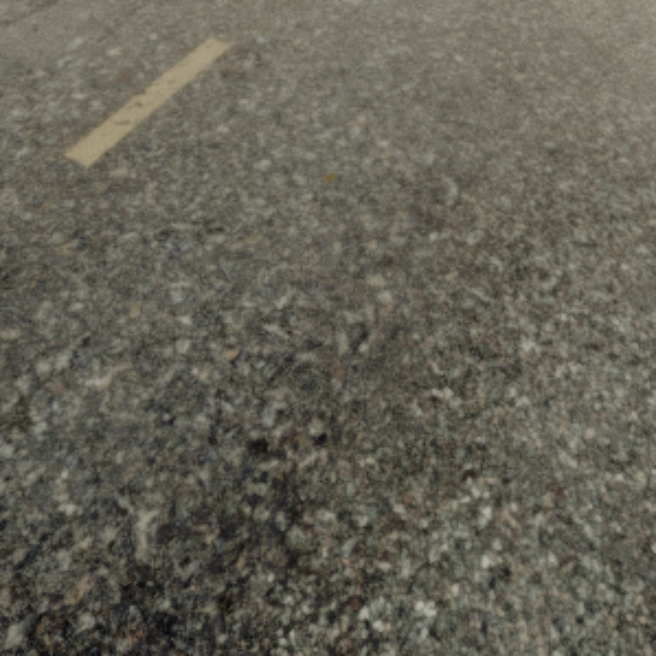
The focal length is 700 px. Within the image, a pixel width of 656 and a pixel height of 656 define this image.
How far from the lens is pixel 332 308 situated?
348cm

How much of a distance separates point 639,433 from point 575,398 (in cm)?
31

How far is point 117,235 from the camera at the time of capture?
3559mm

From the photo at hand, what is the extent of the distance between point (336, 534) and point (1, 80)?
11.1ft

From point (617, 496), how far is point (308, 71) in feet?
10.3

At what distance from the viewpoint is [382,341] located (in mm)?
3421

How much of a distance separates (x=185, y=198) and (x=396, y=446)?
1.73 meters

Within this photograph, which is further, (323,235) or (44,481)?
(323,235)

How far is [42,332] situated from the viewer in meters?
3.19

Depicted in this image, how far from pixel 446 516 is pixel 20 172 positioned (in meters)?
2.78

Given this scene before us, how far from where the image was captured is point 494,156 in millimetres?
4324

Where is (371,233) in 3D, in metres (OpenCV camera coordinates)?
(0.24, -0.53, 3.80)

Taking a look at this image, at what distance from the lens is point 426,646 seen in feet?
8.95

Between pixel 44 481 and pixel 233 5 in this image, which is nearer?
pixel 44 481

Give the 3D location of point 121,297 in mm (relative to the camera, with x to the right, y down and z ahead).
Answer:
(-984, -165, 3352)

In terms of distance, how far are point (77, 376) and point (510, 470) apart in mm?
1900

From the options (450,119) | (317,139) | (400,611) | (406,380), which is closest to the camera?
(400,611)

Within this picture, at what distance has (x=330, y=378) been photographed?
326 centimetres

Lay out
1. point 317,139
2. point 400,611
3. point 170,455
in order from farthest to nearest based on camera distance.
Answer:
point 317,139
point 170,455
point 400,611

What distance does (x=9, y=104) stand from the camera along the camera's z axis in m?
4.05

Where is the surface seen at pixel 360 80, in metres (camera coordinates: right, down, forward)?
(0.22, -1.71, 4.59)

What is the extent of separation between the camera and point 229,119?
13.7ft

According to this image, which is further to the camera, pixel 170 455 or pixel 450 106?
pixel 450 106
